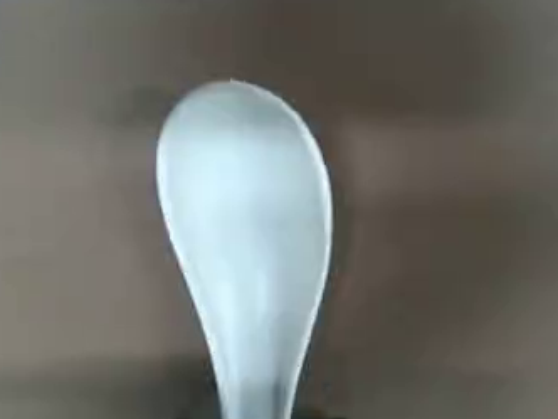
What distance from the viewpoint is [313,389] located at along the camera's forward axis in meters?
0.162

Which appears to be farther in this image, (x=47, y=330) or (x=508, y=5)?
(x=47, y=330)

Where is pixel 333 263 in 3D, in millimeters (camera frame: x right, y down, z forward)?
(13, 13, 150)

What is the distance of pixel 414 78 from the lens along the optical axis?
5.26 inches

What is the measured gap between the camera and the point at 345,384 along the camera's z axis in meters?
0.161

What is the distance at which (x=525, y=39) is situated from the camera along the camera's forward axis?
5.08 inches

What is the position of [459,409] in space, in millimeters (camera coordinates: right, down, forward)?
(46, 51, 160)

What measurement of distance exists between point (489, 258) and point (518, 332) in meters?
0.021

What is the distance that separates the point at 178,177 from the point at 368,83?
44 millimetres

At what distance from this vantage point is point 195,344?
16.1 centimetres

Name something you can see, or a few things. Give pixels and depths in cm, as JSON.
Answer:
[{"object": "white spoon", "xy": [244, 246], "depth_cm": 13.7}]

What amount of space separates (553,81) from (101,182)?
0.099 meters

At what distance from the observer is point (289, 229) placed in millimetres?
137

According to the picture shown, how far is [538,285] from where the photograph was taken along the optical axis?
147 millimetres

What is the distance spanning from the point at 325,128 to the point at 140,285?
5.8cm

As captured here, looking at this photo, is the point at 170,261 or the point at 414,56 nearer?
the point at 414,56

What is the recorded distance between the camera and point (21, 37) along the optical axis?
0.139 metres
